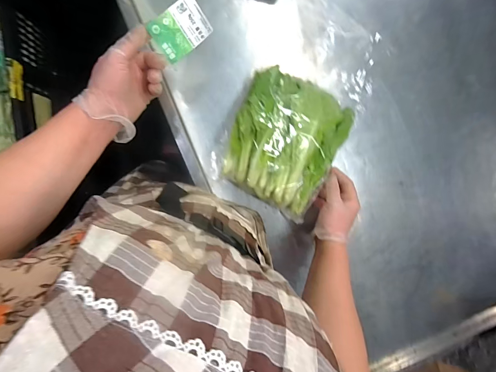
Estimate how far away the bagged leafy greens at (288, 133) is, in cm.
54.2
